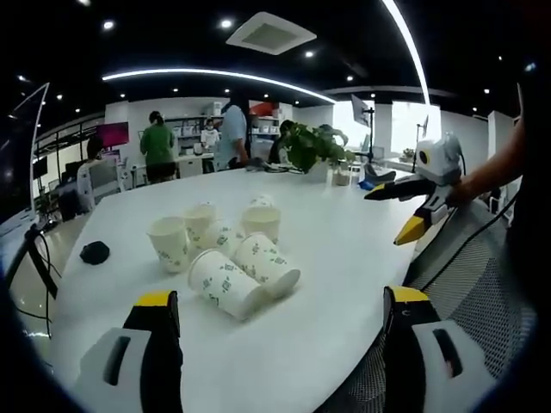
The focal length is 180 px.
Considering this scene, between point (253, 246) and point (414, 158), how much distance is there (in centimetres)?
316.7

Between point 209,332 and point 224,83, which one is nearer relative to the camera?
point 209,332

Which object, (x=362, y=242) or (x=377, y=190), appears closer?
(x=377, y=190)

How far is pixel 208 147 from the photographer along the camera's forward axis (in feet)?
12.288

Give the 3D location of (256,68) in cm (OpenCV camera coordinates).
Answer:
(-54.6, -333.4, 344.9)

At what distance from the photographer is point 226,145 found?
5.796 feet

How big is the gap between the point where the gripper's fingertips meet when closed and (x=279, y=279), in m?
0.100

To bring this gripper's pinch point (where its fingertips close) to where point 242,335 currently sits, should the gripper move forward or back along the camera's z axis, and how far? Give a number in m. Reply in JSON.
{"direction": "forward", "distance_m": 0.050}

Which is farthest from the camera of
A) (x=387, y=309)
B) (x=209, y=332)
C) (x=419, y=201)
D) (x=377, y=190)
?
(x=419, y=201)

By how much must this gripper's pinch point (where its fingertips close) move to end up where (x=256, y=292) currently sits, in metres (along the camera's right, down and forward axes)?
(-0.025, 0.051, 0.072)

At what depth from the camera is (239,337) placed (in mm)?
171

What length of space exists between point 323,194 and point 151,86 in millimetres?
5137

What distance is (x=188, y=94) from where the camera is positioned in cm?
407.2

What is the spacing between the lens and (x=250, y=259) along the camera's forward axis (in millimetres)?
242

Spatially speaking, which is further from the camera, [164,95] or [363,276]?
[164,95]

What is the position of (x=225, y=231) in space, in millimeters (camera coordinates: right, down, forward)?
(-90, 41, 296)

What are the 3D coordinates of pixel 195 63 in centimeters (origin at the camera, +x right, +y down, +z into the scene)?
(-175.1, -299.6, 261.6)

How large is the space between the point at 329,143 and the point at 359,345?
82.7 centimetres

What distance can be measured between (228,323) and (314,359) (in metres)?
0.115

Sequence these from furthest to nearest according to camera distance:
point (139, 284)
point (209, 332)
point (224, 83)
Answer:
point (224, 83) > point (139, 284) > point (209, 332)

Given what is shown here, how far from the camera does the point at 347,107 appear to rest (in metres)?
5.096

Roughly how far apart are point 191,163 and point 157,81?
2.892m

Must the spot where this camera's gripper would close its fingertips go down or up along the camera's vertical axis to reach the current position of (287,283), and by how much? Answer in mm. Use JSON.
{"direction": "down", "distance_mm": 53}

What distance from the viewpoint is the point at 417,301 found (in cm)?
6.7

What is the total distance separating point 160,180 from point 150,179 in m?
0.158

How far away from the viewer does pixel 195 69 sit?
8.604 feet

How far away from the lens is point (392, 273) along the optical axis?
0.269m
